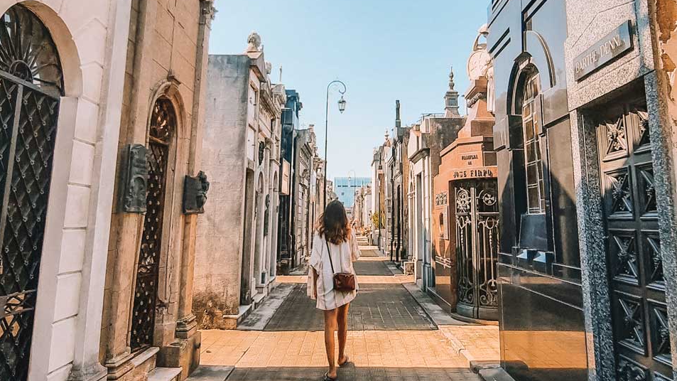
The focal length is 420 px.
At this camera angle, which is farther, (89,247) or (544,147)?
(544,147)

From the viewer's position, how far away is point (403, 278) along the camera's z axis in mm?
14907

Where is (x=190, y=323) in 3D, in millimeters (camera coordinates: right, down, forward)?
(-1836, 1641, 5372)

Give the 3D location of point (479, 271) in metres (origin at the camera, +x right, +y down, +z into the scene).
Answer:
(2.81, 1.58, 8.17)

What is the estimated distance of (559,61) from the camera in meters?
3.77

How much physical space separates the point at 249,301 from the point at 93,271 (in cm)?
590

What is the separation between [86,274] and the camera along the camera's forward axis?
3.49 meters

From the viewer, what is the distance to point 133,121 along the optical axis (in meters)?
4.03

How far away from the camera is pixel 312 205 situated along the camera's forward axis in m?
23.6

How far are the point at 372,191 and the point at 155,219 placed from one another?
41.1m

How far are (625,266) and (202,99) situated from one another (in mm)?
5100

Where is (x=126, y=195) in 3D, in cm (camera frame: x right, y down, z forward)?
(-190, 4, 386)

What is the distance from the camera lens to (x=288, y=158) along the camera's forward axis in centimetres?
1562

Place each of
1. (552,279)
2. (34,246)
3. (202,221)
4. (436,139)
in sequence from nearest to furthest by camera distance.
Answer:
(34,246) → (552,279) → (202,221) → (436,139)

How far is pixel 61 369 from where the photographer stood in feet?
10.8

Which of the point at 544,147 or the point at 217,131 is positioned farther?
the point at 217,131

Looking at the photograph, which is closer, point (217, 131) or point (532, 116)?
point (532, 116)

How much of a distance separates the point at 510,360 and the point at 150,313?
421 cm

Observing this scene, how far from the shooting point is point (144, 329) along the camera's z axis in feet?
15.9

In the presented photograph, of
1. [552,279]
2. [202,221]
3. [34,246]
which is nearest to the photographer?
[34,246]

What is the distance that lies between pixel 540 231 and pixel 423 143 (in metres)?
7.85

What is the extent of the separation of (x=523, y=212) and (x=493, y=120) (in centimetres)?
412

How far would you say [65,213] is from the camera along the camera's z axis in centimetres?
324
